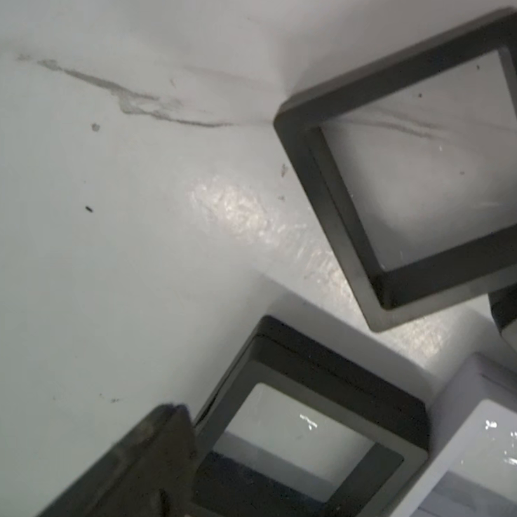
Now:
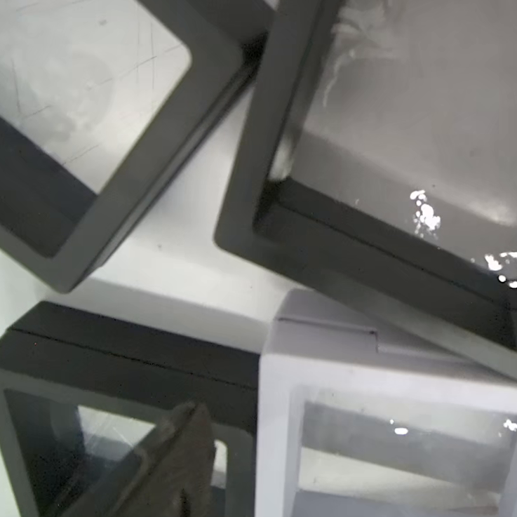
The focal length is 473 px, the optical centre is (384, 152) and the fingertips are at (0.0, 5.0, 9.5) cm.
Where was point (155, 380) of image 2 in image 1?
[365, 404]
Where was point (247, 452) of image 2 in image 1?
[417, 462]
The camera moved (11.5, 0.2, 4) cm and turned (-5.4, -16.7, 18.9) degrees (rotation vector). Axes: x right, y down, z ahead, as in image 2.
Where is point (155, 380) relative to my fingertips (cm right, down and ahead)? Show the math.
Match in image 1: (365, 404)
Lens distortion: small
Without the rotation = (365, 404) rotated by (5.4, 16.7, -18.9) degrees = (579, 332)
Parallax in x = 579 − 155 = 424 px
Pixels from centre = 579 − 384 = 195 px
Depth = (focal length × move right − pixels from centre × move ahead) ÷ parallax = (473 × 11.5 − 195 × 4) ÷ 424 = (5439.5 − 780) ÷ 424 = 4659.5 ÷ 424 = 11.0 cm
Right of the camera ≈ -5.4 cm
Down from the camera ≈ 5.0 cm
Offset = (right, down, depth) − fingertips = (-5.4, 5.0, 11.0) − (0.0, 5.0, 9.5) = (-5.4, 0.0, 1.5) cm
Would the fingertips close on that exact spot? no
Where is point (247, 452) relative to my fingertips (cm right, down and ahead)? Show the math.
Match in image 1: (417, 462)
Lens distortion: small
Without the rotation = (417, 462) rotated by (5.4, 16.7, -18.9) degrees = (653, 377)
Parallax in x = 653 − 247 = 406 px
Pixels from centre = 653 − 384 = 269 px
Depth = (focal length × move right − pixels from centre × move ahead) ÷ parallax = (473 × 11.5 − 269 × 4) ÷ 406 = (5439.5 − 1076) ÷ 406 = 4363.5 ÷ 406 = 10.7 cm
Right of the camera ≈ -3.1 cm
Down from the camera ≈ 6.4 cm
Offset = (right, down, depth) − fingertips = (-3.1, 6.4, 10.7) − (0.0, 5.0, 9.5) = (-3.1, 1.4, 1.2) cm
Would the fingertips close on that exact spot? maybe
